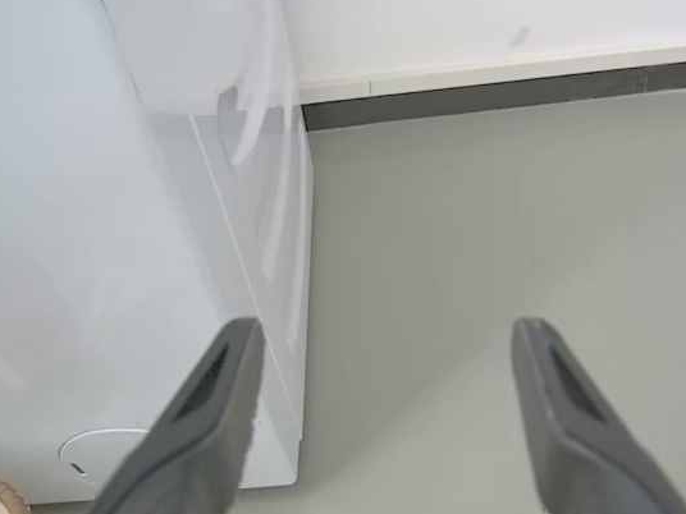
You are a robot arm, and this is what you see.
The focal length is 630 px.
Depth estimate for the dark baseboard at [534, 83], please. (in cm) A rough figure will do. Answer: About 91 cm from the camera.
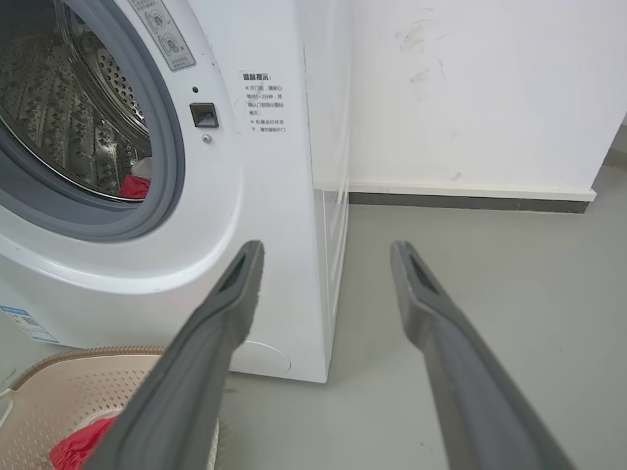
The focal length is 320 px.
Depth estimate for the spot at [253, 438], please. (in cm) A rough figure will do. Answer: About 52 cm from the camera.
